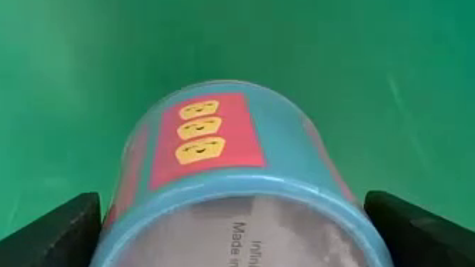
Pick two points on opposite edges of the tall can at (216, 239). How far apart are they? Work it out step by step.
Actual size ≈ 5.0 cm
Edges: (101, 239), (380, 239)
Size in the image = 380 - 101 = 279 px
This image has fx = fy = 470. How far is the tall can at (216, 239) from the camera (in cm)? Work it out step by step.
Depth = focal length · actual size / size in the image = 470 · 5.0 / 279 = 8.4 cm
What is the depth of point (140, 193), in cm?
8.6
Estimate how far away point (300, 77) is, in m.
0.187
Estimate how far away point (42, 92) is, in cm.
18.3
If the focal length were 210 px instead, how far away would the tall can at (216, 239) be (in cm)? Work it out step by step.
Depth = focal length · actual size / size in the image = 210 · 5.0 / 279 = 3.8 cm
